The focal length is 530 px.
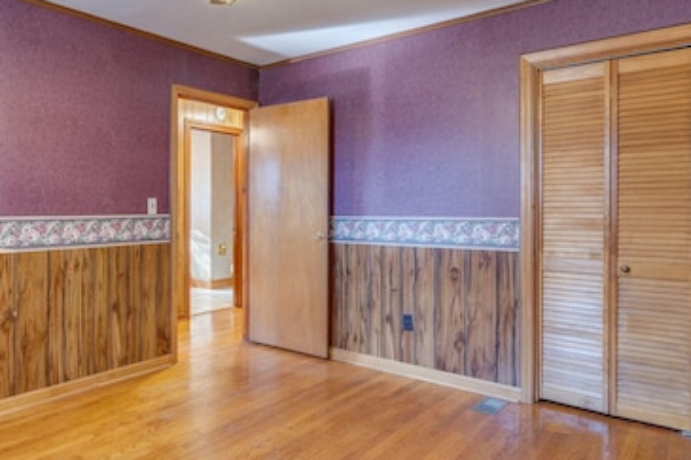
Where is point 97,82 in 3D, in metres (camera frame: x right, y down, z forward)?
(-1.61, -0.95, 3.16)

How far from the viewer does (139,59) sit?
11.2 feet

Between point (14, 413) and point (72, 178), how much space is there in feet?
4.56

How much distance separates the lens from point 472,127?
346 centimetres

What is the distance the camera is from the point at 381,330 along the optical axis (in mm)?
3877

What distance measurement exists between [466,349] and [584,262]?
87cm

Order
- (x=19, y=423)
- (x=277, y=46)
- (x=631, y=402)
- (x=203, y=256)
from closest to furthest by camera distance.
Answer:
(x=19, y=423) → (x=631, y=402) → (x=277, y=46) → (x=203, y=256)

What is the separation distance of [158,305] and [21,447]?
136cm

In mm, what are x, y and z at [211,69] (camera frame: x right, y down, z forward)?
(-1076, -1275, 4002)

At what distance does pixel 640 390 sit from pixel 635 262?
2.21 ft

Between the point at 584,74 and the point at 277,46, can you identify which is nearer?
the point at 584,74

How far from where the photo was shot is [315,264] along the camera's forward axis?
13.3 ft

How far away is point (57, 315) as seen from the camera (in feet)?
9.75

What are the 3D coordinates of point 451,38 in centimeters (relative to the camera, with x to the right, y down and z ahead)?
(66, -124, 351)

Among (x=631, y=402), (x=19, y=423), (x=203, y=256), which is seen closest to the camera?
(x=19, y=423)

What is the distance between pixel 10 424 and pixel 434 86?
3238 millimetres

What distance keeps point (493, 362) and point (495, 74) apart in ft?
5.79

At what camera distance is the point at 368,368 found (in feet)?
12.8

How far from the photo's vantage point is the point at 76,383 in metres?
3.06

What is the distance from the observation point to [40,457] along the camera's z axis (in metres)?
2.27

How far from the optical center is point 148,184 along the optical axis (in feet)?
11.5

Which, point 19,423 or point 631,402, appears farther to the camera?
point 631,402

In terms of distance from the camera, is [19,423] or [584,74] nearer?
[19,423]
